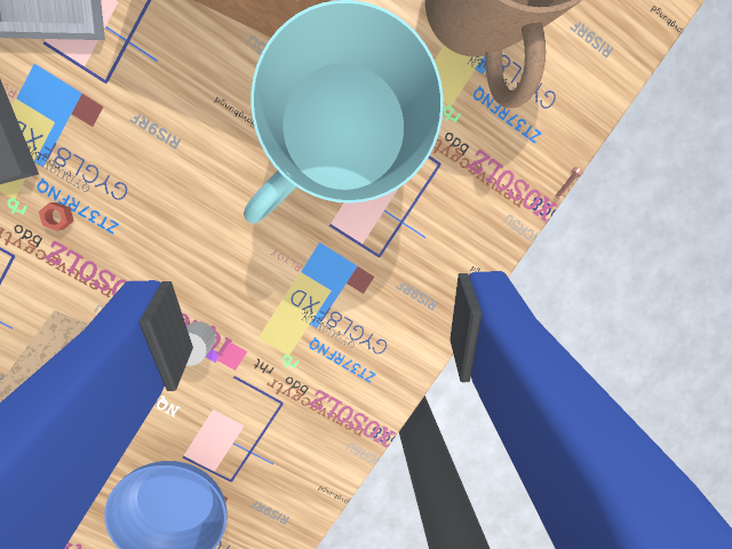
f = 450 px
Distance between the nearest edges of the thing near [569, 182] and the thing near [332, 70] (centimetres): 11.4
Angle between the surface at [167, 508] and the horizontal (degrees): 0
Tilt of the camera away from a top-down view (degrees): 12
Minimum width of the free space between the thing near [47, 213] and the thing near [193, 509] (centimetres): 17.5
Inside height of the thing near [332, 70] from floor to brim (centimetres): 9.4
